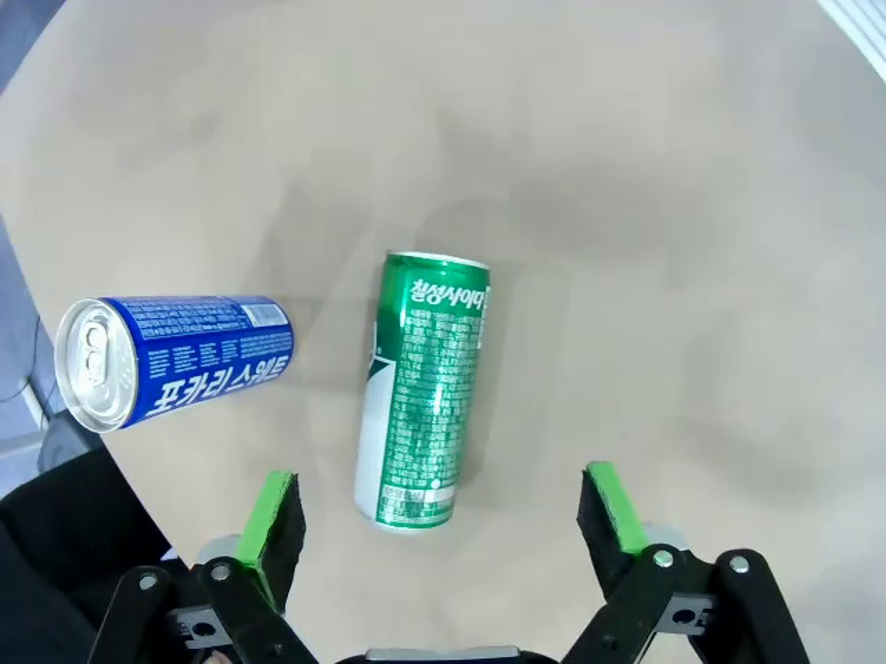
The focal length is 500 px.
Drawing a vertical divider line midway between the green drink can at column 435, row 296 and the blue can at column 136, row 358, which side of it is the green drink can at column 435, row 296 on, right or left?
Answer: right
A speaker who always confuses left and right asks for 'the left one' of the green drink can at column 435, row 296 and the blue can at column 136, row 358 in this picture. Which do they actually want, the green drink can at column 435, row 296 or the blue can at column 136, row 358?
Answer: the green drink can
